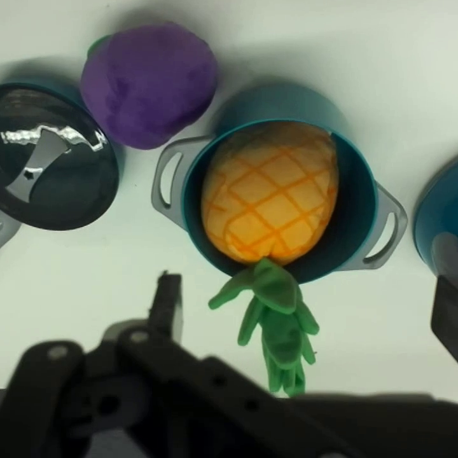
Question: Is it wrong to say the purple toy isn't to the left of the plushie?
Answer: Yes.

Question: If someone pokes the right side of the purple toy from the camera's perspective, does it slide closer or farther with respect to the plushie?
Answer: Farther.

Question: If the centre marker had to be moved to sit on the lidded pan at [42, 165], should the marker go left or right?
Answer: Left.

